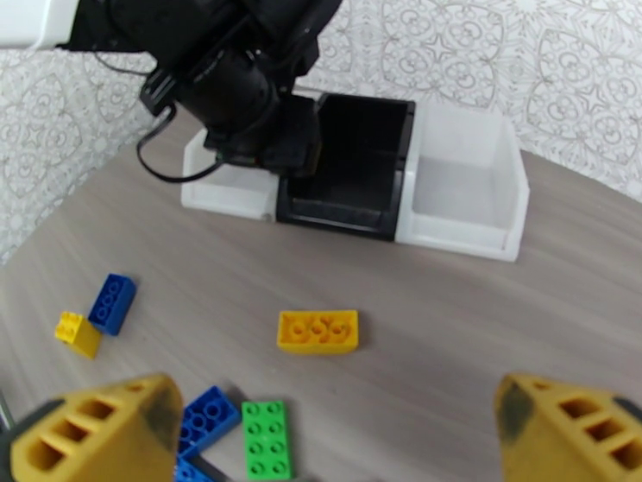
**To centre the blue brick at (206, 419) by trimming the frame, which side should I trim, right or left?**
Right.

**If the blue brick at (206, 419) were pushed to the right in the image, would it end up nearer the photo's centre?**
Yes.

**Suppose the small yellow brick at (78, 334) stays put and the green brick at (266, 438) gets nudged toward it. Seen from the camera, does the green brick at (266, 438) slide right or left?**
Left.

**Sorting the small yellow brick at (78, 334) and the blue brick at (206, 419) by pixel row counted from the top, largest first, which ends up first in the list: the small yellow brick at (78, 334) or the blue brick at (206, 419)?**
The blue brick.

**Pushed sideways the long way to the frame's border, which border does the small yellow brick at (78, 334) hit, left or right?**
Right.

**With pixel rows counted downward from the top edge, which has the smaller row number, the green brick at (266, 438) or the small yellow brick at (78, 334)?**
The small yellow brick.

